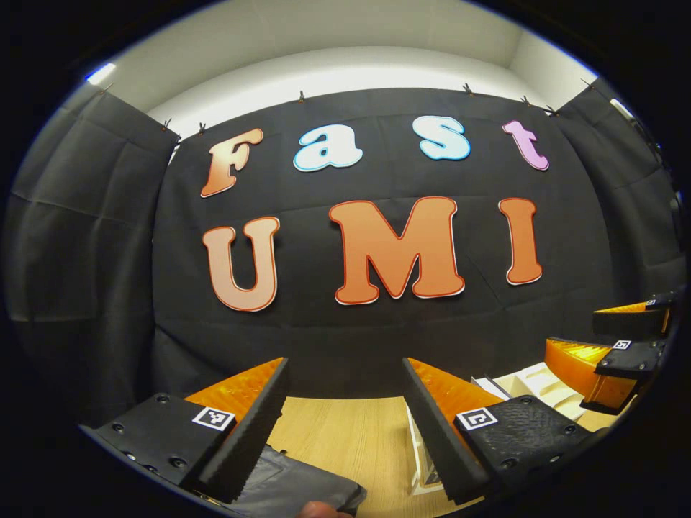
Calculate the distance from the spot at x=175, y=339 to the spot at x=322, y=163. Answer in mm.
Estimated: 986mm.
Q: distance between the spot at x=508, y=189 and the spot at x=317, y=107, in mm?
Somewhere around 792mm.
Depth reading at the spot at x=317, y=107, in mm?
Looks like 738mm.
For this image, is the spot at x=322, y=163 less than 900mm away from the camera?
Yes.
Does the spot at x=195, y=333 lie beyond 1000mm of the camera?
No.
Measure the straight-line distance from the spot at x=197, y=237 to the spot at x=438, y=321. Answer in mm.
My estimate is 903mm.
Say the depth of the spot at x=438, y=321. Answer in mm.
Roughly 601mm.
